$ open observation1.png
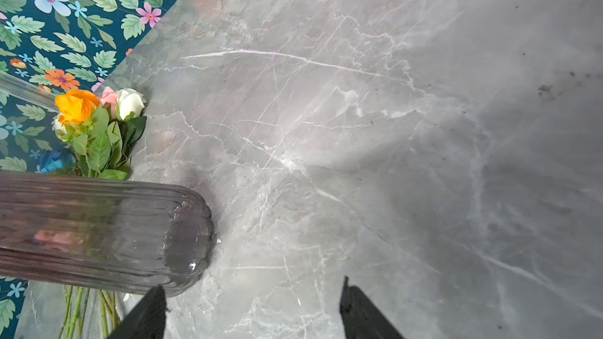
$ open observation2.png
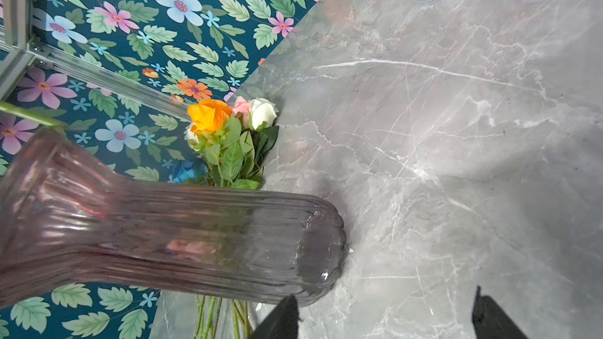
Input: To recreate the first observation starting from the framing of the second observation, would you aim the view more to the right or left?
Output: right
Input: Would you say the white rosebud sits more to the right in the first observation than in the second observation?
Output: no
